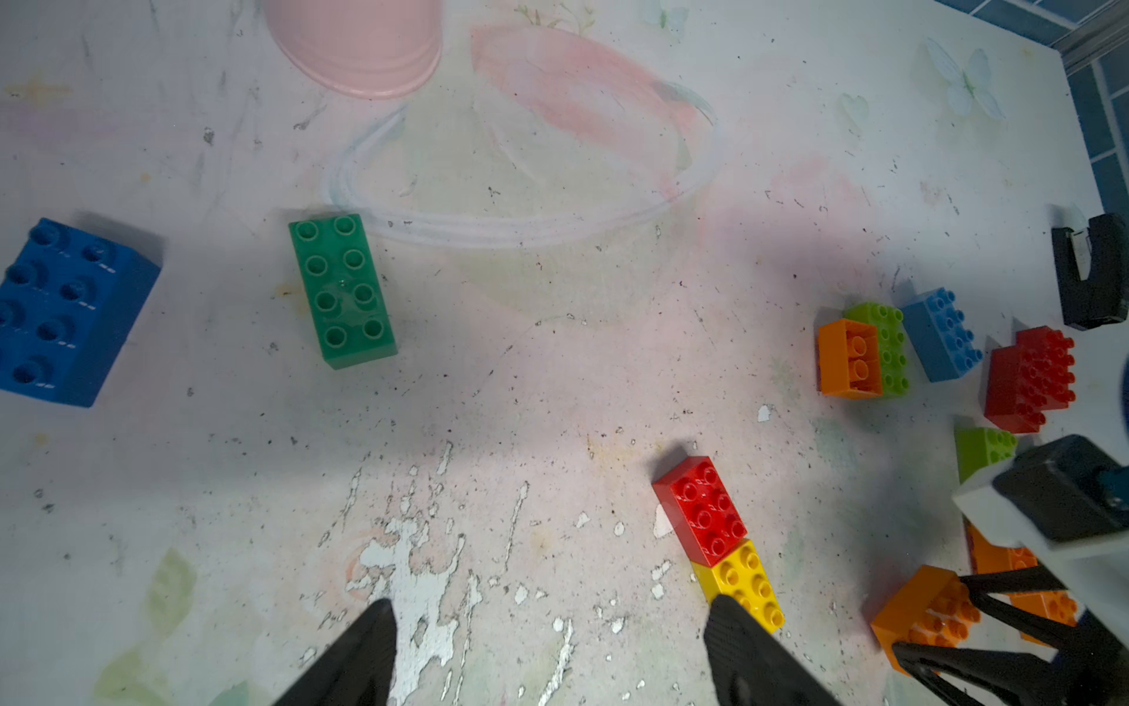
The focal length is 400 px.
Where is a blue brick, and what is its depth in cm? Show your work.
Position in the image: (938, 336)
Endpoints: (921, 295), (960, 376)
Span in pixels = √((960 - 921)² + (376 - 295)²) = 90 px
Real span ≈ 6.6 cm
Depth = focal length · real span / span in pixels = 400 · 6.6 / 90 = 29.3 cm
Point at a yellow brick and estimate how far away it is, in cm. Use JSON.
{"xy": [738, 579], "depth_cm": 21.9}
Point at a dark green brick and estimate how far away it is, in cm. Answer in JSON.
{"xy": [331, 243], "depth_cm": 18.9}
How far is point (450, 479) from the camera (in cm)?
20.6
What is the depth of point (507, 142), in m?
0.246
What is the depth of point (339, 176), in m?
0.214
